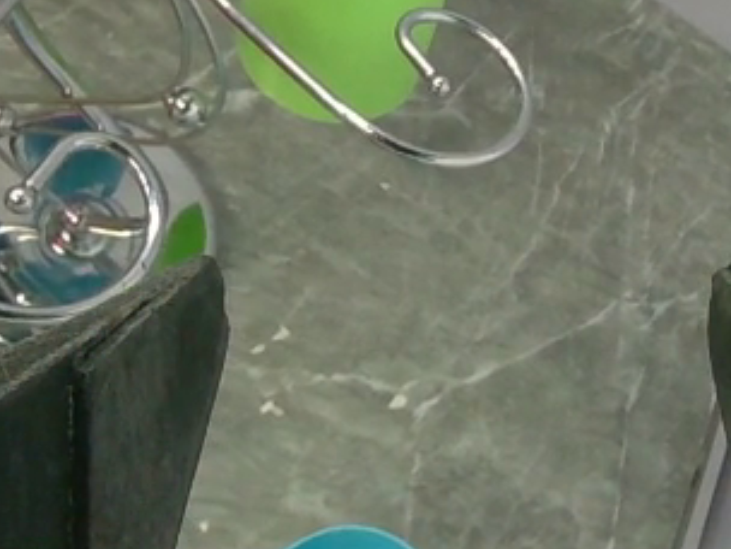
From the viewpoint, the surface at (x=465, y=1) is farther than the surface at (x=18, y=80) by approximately 105 mm.
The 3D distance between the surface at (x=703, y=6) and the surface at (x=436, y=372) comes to 362 mm.
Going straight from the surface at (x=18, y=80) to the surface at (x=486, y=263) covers 295 mm.
